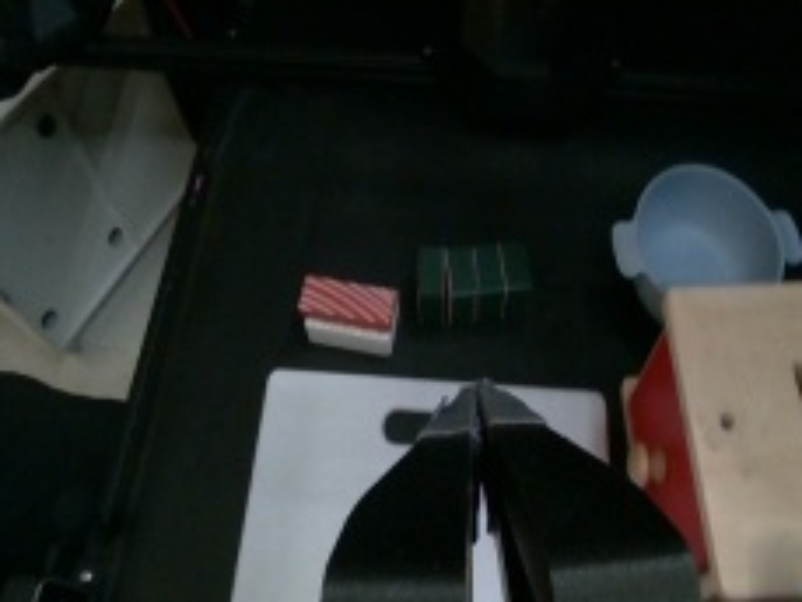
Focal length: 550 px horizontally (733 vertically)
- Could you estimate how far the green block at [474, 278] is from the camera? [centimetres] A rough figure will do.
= 44
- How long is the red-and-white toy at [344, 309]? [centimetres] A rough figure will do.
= 8
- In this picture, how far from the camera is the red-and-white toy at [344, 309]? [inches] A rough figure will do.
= 17
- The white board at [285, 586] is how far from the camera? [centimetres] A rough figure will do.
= 38
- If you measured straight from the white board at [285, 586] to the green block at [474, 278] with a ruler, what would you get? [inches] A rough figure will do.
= 9
